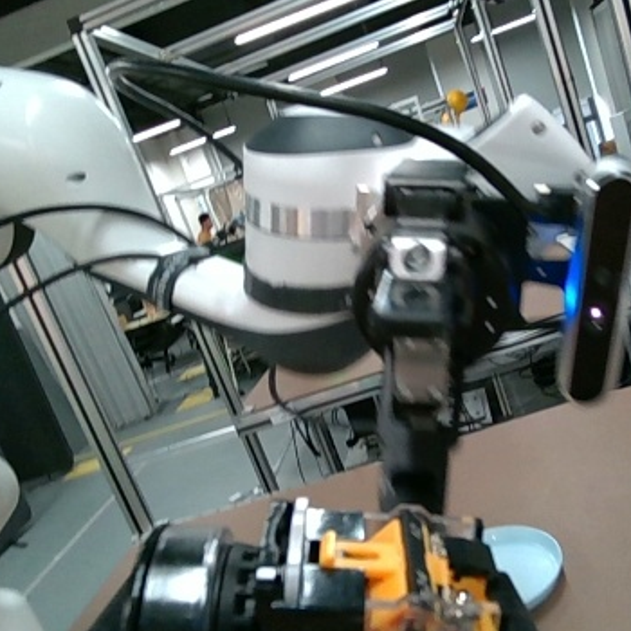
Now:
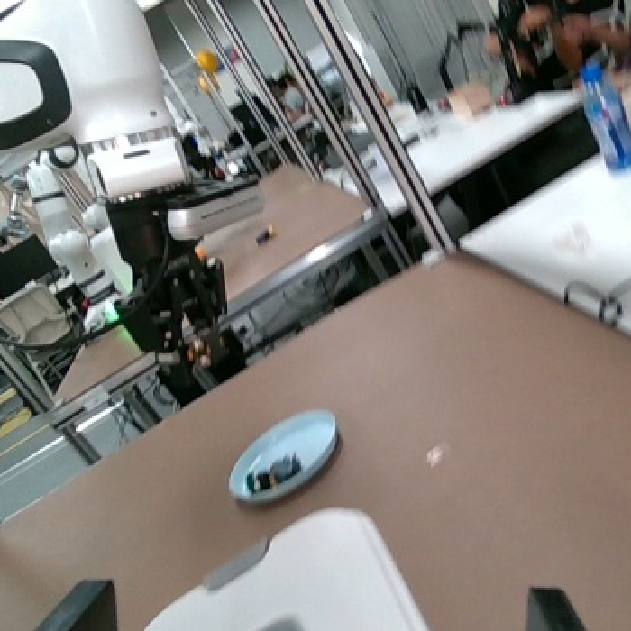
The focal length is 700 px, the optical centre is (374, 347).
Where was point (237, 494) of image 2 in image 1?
hidden
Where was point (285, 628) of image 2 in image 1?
out of view
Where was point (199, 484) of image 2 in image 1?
hidden
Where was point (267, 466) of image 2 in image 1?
hidden
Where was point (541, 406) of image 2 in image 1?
out of view
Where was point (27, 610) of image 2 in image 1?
out of view
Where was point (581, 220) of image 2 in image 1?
out of view
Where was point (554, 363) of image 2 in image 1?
out of view
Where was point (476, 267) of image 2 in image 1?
out of view
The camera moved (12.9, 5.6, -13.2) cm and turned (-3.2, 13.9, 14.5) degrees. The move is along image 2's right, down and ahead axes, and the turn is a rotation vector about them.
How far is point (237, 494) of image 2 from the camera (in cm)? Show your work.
Match in image 1: hidden, so can't triangulate
Estimated depth ~ 102.2 cm
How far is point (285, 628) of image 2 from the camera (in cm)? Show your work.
Match in image 1: out of view, so can't triangulate
Estimated depth ~ 50.2 cm
